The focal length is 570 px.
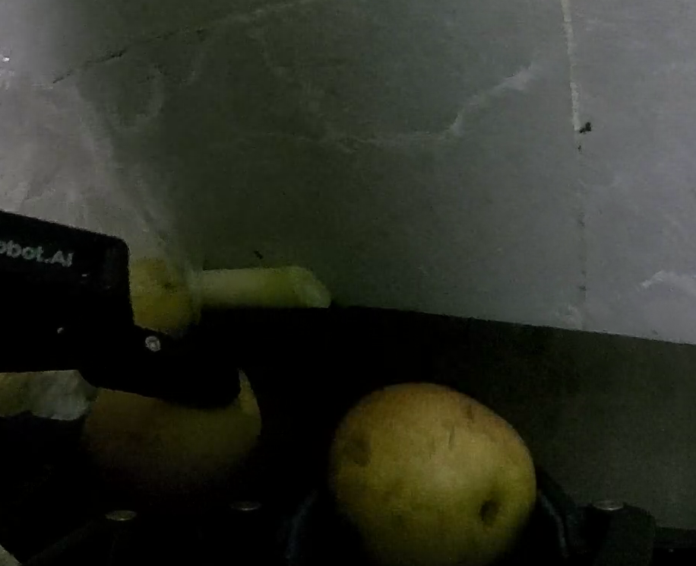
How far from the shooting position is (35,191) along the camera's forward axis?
0.727 feet

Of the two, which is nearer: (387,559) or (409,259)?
(387,559)

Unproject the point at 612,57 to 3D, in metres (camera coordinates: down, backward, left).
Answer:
(-0.073, -0.153, -0.079)

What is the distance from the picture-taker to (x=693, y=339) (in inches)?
7.59

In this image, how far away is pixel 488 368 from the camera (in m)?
0.216

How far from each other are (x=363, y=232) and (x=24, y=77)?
0.716 ft

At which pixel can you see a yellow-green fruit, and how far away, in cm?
(432, 478), 10.3 cm

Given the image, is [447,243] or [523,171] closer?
[523,171]

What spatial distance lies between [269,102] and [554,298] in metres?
0.143

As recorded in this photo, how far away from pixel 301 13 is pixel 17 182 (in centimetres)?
13.8

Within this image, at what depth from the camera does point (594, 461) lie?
0.167 metres

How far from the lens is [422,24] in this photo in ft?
0.583

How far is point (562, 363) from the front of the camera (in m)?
0.206

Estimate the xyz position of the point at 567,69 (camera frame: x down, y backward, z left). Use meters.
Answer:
(-0.071, -0.163, -0.068)

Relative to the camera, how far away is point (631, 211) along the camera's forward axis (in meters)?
0.180

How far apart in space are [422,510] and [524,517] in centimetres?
2.2

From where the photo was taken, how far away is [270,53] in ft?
0.696
